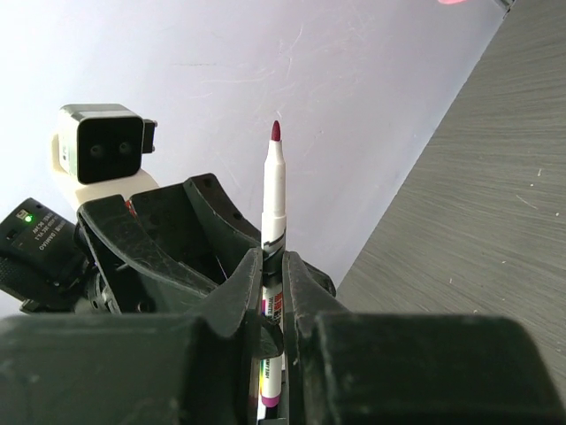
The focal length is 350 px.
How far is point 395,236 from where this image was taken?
587mm

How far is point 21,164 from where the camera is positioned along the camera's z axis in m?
0.549

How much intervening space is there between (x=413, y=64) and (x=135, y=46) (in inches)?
19.71

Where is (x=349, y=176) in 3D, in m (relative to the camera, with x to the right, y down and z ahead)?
(0.140, -0.078, 0.683)

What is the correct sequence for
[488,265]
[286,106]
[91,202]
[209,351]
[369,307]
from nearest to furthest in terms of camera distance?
[209,351] < [91,202] < [488,265] < [369,307] < [286,106]

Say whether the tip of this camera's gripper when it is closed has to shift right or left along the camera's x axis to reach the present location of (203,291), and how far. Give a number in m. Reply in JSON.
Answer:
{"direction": "left", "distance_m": 0.032}

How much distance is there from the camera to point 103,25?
21.02 inches

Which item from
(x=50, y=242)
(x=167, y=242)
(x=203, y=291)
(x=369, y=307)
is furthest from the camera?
(x=369, y=307)

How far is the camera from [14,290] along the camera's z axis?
24.2 cm

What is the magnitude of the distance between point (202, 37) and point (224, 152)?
19.1cm

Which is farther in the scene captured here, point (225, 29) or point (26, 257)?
point (225, 29)

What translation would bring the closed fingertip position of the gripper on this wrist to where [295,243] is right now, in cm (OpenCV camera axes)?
(3.7, 3.5, 54.0)

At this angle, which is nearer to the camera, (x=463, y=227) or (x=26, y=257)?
(x=26, y=257)

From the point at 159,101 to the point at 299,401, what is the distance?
595mm

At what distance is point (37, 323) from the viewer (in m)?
0.034

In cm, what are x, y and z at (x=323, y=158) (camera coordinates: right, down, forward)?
(8.6, -11.1, 66.3)

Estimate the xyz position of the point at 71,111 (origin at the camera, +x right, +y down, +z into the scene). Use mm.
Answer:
(-119, -61, 198)

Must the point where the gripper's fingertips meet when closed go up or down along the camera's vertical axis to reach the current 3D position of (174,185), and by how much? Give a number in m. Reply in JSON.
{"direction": "up", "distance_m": 0.038}

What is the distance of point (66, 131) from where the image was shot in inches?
7.77

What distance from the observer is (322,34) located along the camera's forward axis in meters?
0.613

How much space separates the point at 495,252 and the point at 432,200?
0.160m

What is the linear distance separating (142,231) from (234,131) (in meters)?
0.463

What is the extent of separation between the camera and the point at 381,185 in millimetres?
701

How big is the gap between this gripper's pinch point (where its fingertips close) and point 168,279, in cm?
5.2

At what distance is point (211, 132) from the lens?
1.993 feet

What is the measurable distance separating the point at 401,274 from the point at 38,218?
46.8 cm
